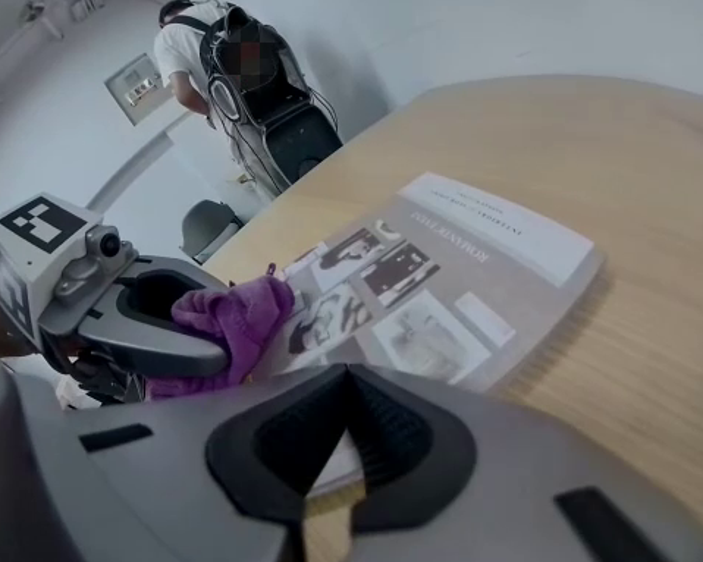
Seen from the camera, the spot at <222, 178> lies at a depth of 1.998 meters.
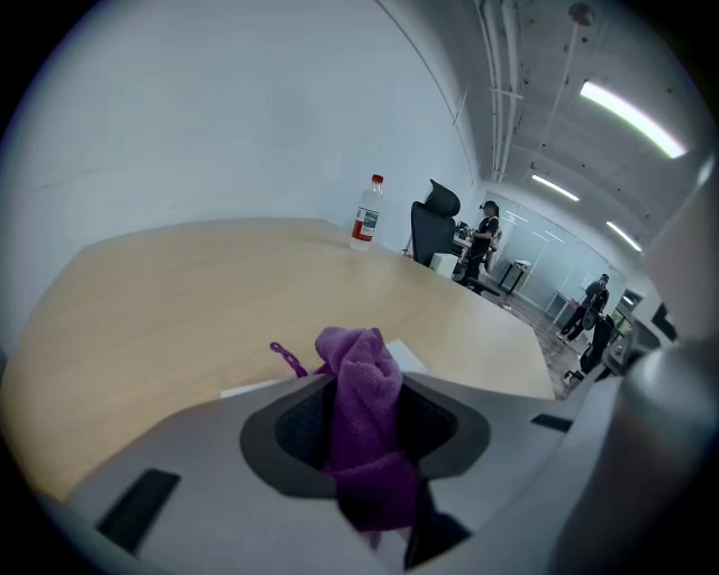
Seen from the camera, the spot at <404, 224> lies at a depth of 1.670 meters.
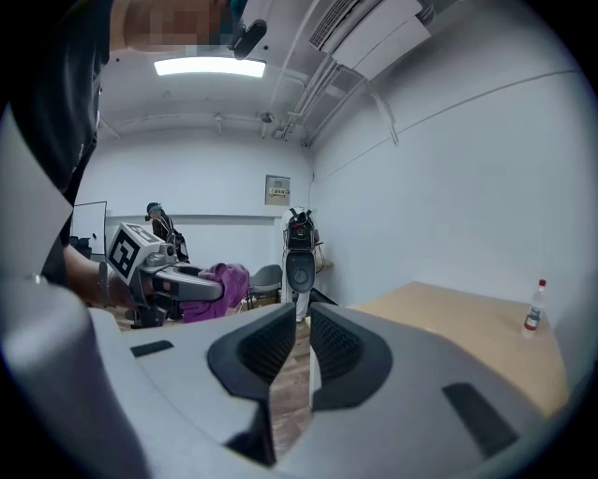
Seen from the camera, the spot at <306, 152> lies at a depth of 2.989 meters.
